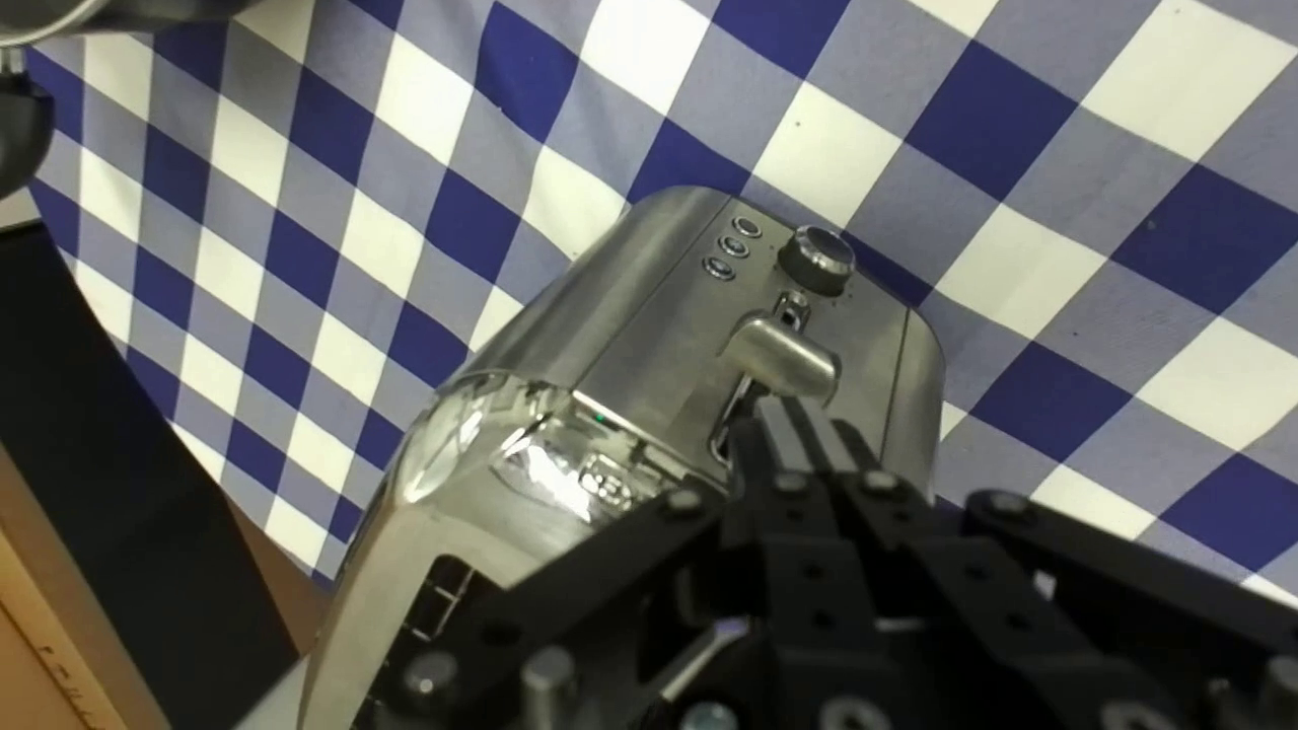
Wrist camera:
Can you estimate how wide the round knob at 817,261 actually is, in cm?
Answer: 2.5 cm
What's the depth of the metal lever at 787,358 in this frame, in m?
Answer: 0.224 m
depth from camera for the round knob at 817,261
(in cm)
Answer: 26.3 cm
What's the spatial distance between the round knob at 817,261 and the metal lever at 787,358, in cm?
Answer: 5.5 cm
